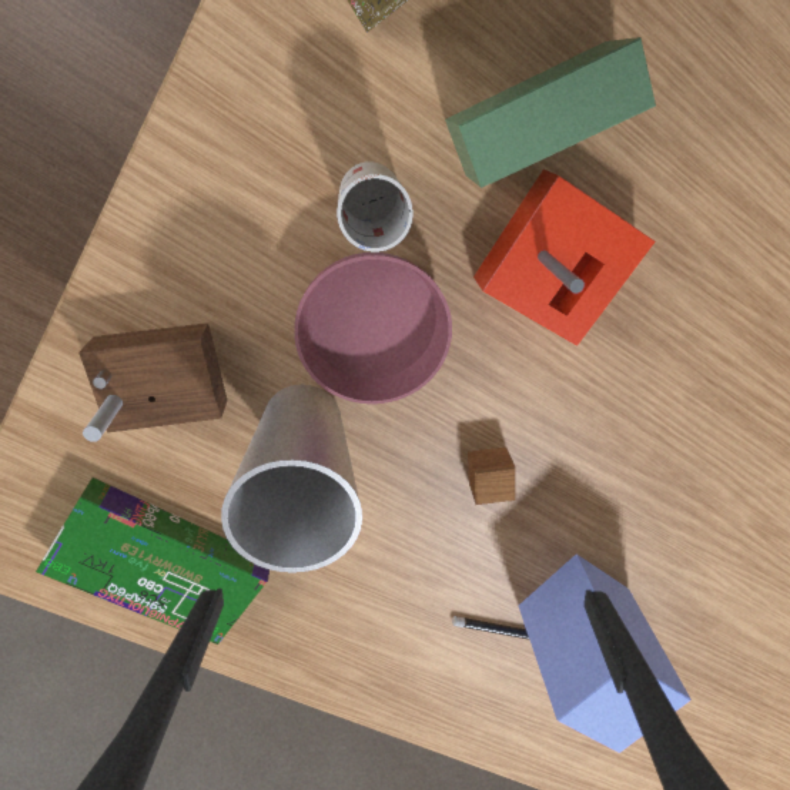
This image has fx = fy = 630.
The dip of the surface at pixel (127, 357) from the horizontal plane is 0°.
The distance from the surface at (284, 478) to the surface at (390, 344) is 4.0 inches.
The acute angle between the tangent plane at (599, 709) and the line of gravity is 90°.
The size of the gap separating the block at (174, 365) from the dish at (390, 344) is 2.0 inches.
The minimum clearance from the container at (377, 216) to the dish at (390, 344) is 0.4 inches.
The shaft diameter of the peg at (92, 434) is 0.4 inches.
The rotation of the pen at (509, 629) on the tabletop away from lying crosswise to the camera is 19°.
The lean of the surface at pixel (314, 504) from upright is 6°.
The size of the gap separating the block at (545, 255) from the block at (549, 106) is 0.6 inches.
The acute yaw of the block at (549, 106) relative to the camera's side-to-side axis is 24°.
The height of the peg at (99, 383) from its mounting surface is 0.4 inches.
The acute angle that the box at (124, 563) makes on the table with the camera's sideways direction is 35°.
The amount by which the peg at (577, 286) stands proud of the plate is 2.1 inches.
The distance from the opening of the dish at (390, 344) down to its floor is 0.9 inches.
